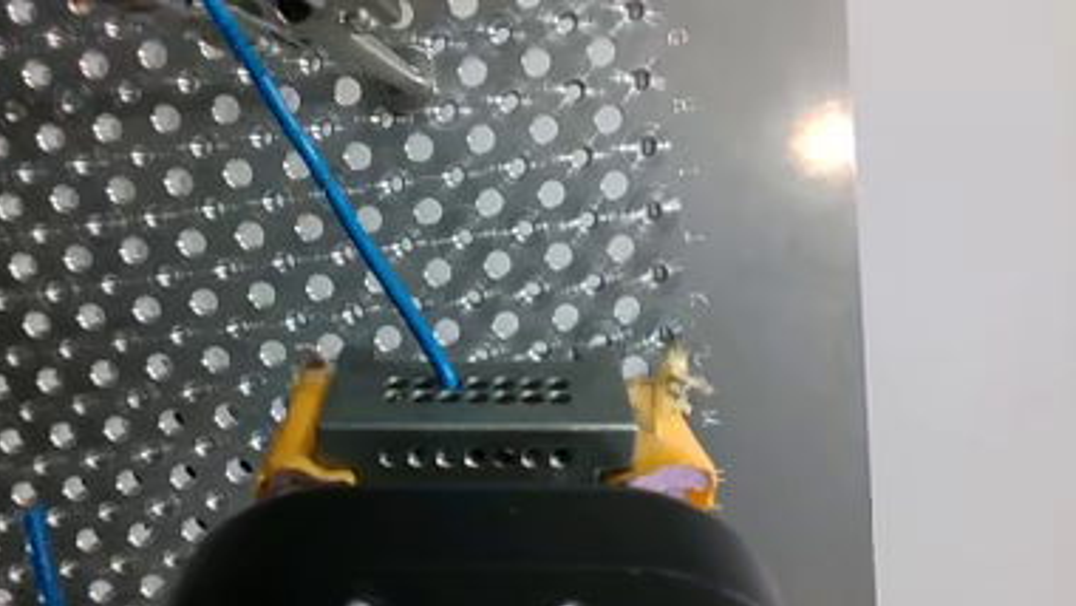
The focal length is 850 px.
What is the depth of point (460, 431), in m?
0.112
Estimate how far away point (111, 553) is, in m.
0.308
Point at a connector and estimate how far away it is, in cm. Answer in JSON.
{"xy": [471, 403], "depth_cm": 11.6}
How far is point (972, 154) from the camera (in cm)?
26.2
